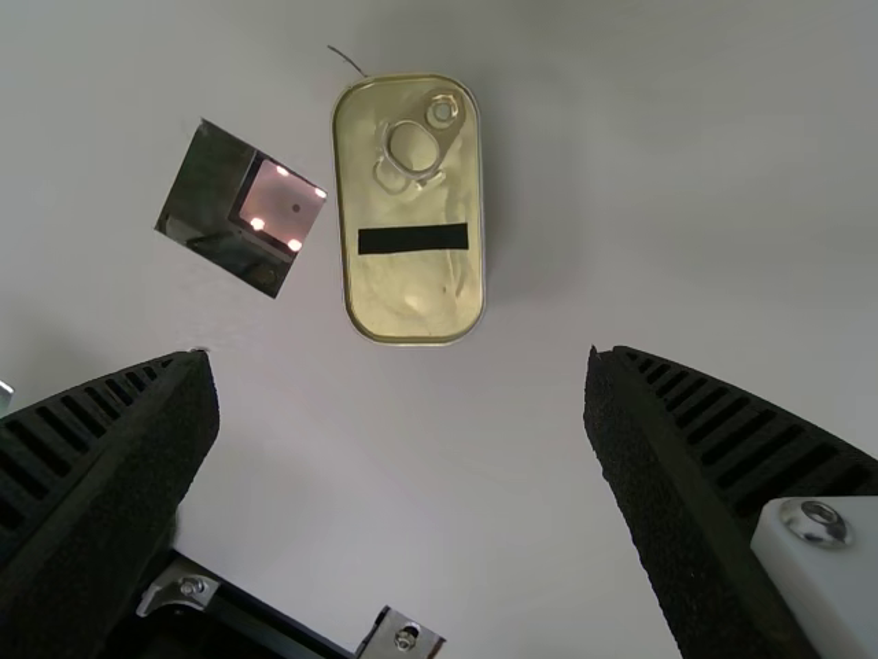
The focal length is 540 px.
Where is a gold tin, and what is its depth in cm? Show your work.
Pixel: (409, 295)
Edges: (402, 74), (421, 344)
Span in pixels = sqrt((421 - 402)**2 + (344 - 74)**2) = 271 px
Real span ~ 9.9 cm
Depth = focal length * real span / span in pixels = 540 * 9.9 / 271 = 19.7 cm
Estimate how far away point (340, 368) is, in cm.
27.1
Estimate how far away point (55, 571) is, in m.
0.06
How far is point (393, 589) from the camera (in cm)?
29.0
